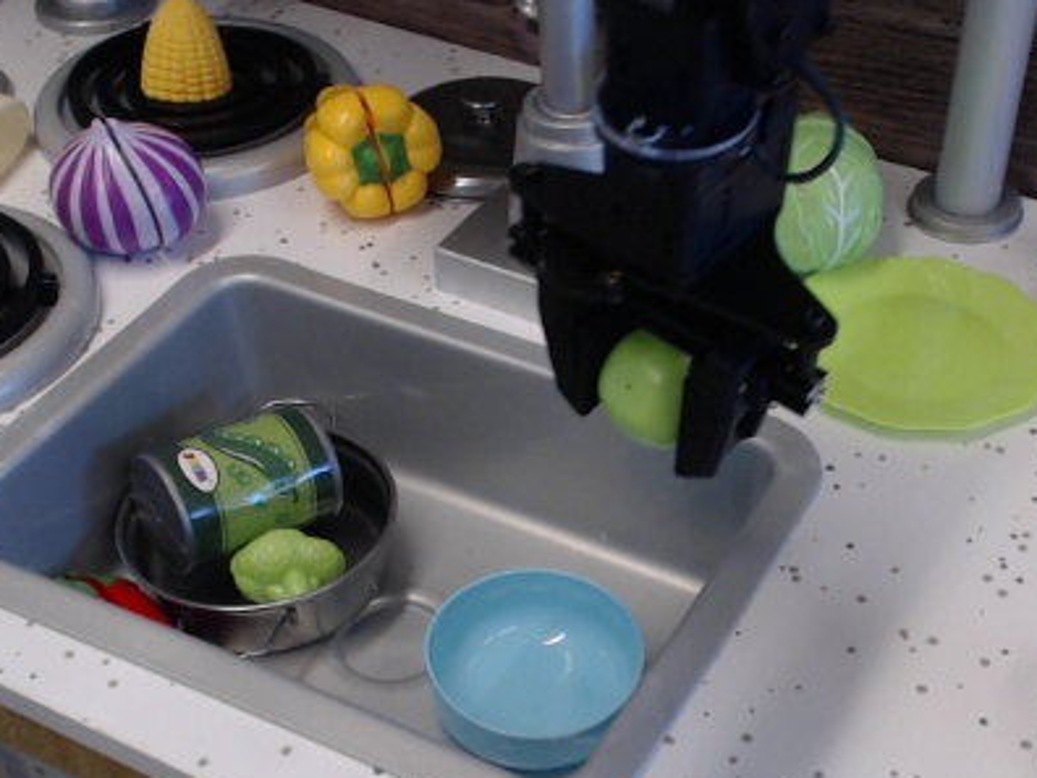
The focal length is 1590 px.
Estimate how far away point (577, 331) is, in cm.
44.1
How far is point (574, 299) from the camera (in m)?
0.43
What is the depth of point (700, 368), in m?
0.41
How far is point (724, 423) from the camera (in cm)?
42.2
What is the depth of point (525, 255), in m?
0.45
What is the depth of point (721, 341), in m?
0.41
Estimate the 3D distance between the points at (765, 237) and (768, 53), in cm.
6.8
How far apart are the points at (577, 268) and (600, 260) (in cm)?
0.8
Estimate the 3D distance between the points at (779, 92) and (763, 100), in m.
0.01
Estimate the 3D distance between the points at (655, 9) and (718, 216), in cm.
6.0
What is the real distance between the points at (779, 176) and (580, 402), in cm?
9.2
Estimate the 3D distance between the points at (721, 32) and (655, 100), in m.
0.03
